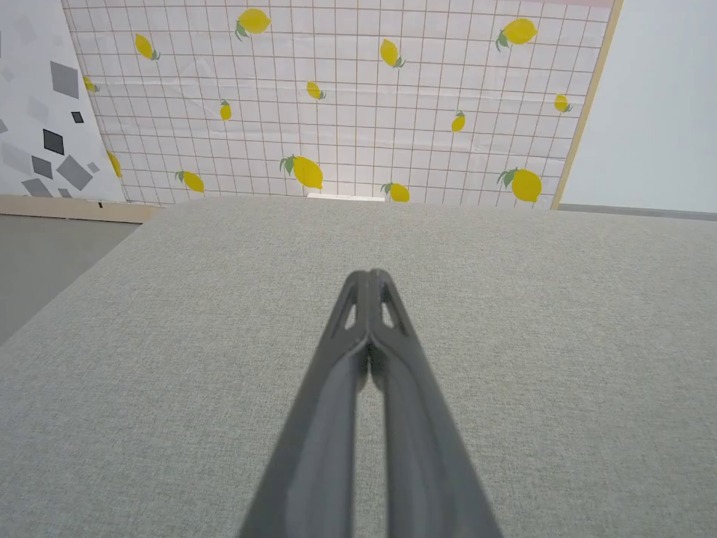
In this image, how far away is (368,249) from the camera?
0.39 meters

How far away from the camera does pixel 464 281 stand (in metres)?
0.34

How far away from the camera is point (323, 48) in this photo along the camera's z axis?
2.678 feet

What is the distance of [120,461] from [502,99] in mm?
949

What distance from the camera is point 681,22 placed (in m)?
0.85

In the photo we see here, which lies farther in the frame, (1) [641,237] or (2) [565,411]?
(1) [641,237]

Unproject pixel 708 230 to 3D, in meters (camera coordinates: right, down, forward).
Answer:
(0.450, -0.049, 0.455)

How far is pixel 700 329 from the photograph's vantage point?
29.5 cm

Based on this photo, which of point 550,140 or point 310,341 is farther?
point 550,140

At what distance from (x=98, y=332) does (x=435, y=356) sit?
0.912 ft

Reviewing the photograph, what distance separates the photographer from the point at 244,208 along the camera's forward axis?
48.3 centimetres

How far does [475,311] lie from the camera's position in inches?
12.15

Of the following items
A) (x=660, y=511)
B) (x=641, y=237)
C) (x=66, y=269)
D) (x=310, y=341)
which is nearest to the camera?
(x=660, y=511)

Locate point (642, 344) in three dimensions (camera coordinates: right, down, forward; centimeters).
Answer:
(22.1, 5.8, 28.2)

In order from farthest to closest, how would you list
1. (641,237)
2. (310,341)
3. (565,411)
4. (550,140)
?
(550,140) → (641,237) → (310,341) → (565,411)

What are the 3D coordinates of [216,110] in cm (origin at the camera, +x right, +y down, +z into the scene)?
(-36.5, -41.1, 91.6)

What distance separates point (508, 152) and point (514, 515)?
0.89 m

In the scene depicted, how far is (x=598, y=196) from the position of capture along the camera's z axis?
1135 millimetres

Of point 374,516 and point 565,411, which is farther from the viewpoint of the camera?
point 565,411

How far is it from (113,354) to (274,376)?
13.2 centimetres

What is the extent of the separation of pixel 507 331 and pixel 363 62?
760 mm

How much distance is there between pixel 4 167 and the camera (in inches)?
42.05

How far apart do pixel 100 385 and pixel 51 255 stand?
3.463ft
